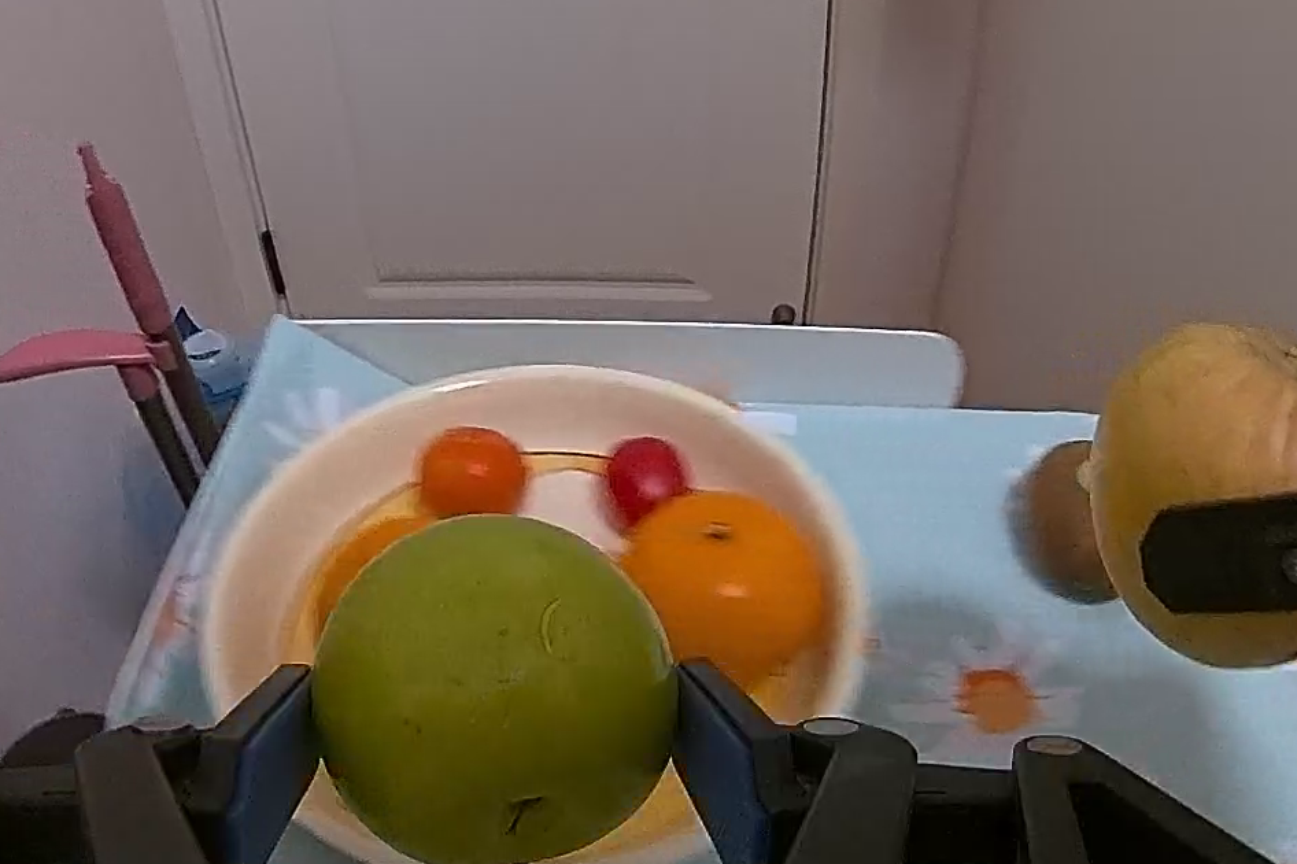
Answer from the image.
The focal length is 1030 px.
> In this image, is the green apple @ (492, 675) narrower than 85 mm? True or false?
true
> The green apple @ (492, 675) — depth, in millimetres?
126 mm
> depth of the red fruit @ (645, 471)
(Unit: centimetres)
34 cm
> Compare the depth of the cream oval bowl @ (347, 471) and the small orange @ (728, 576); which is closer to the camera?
the small orange
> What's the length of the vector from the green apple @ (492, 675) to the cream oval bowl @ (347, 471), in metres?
0.24 m
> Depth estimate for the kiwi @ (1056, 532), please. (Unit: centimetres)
32 cm
